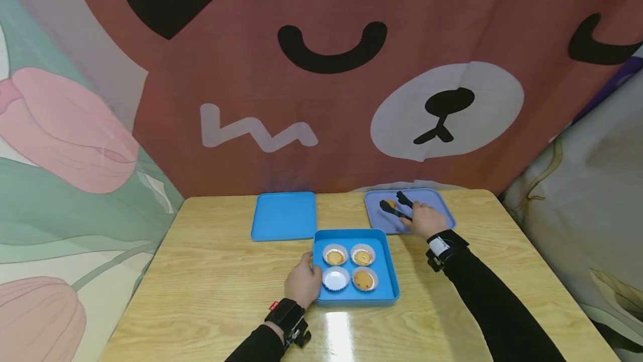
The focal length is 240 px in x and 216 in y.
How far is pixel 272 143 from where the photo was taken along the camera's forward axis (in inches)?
23.44

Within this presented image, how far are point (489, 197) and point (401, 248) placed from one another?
372 mm

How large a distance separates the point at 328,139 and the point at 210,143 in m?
0.30

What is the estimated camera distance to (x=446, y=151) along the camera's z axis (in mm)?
640

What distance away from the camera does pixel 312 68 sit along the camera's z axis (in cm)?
43.2

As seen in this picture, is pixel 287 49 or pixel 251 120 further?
pixel 251 120

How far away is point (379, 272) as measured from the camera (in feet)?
1.89

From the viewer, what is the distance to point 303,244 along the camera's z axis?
0.64 metres

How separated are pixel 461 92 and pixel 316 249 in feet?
1.70

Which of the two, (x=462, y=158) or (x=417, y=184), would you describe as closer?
(x=462, y=158)

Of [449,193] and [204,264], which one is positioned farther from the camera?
[449,193]

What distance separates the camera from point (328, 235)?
620 millimetres

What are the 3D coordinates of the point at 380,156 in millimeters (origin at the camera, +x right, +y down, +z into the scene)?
(166, -73, 639)

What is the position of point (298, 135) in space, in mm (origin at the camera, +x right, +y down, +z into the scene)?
(-50, -123, 573)

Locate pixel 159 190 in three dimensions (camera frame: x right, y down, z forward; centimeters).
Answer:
(-44.3, 2.8, 65.8)

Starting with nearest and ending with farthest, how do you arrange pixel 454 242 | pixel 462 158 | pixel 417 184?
pixel 454 242 → pixel 462 158 → pixel 417 184

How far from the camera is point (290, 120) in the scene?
0.54 metres

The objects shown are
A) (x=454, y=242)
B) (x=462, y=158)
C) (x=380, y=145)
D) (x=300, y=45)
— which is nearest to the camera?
(x=300, y=45)

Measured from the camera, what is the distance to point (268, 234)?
66.3 cm

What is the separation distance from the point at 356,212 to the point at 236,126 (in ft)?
1.41

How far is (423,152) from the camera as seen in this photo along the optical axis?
637 millimetres

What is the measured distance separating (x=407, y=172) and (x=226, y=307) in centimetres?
60.3

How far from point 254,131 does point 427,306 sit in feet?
1.93
